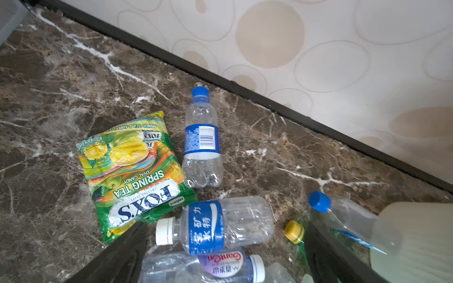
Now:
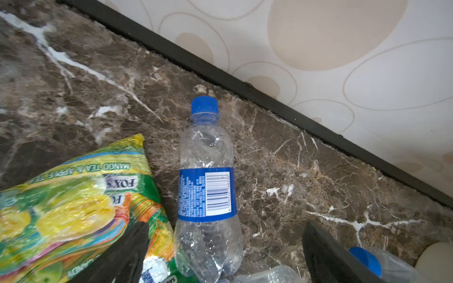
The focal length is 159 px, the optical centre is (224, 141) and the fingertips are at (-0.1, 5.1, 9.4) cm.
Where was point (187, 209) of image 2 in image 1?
[189, 147]
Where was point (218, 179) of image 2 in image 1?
[207, 130]
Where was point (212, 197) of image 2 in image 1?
[203, 139]
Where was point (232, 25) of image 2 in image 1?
[216, 44]
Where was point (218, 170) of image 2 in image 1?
[207, 125]
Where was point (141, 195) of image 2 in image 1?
[162, 143]
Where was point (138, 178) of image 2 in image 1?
[161, 133]
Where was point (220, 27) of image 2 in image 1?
[209, 46]
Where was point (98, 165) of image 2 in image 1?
[140, 124]
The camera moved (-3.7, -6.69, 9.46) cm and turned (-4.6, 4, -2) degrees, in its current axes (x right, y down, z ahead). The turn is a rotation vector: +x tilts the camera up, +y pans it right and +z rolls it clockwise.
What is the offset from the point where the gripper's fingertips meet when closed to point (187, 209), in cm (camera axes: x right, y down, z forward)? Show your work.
In image 1: (189, 147)
Lens distortion: small
Without the rotation = (189, 147) rotated by (4.6, -4, 2) degrees = (177, 133)
Parallax in y = 133 − 209 = -76 px
Pixels from centre = 133 − 141 = -8 px
Depth = (focal length × move down − pixels from centre × move ahead) ÷ parallax = (159 × (-6.69) − (-8) × 9.46) ÷ (-76) = (-1063.71 − (-75.68)) ÷ (-76) = -988.03 ÷ (-76) = 13.0 cm
Right of the camera ≈ -3.0 cm
Down from the camera ≈ 5.2 cm
From the fingertips = (right, down, depth) − fingertips = (-3.0, 5.2, 13.0) − (-0.1, 5.1, 9.4) = (-2.9, 0.1, 3.6) cm
Would closing now pinch that exact spot? no
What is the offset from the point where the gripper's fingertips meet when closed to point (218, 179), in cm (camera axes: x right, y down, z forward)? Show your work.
In image 1: (207, 130)
Lens distortion: small
Without the rotation = (207, 130) rotated by (4.6, -4, 2) degrees = (196, 116)
Parallax in y = 116 − 179 = -63 px
Pixels from centre = 116 − 141 = -25 px
Depth = (focal length × move down − pixels from centre × move ahead) ÷ parallax = (159 × (-6.69) − (-25) × 9.46) ÷ (-63) = (-1063.71 − (-236.5)) ÷ (-63) = -827.21 ÷ (-63) = 13.1 cm
Right of the camera = (x − centre x) × depth ÷ focal length = (218 − 224) × 13.1 ÷ 159 = -0.5 cm
Down from the camera = (y − centre y) × depth ÷ focal length = (179 − 141) × 13.1 ÷ 159 = 3.1 cm
From the fingertips = (right, down, depth) − fingertips = (-0.5, 3.1, 13.1) − (-0.1, 5.1, 9.4) = (-0.4, -2.0, 3.7) cm
Would closing now pinch that exact spot? no
